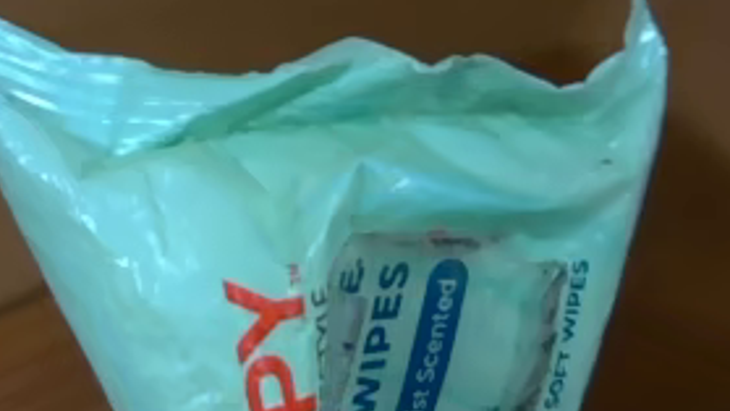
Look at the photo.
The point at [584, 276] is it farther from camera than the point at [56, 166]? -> Yes
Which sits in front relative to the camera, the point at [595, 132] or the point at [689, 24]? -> The point at [595, 132]
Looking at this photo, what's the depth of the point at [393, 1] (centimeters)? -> 35.7 centimetres
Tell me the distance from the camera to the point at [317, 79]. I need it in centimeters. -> 8.6 centimetres
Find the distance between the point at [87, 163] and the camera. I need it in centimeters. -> 8.0 centimetres
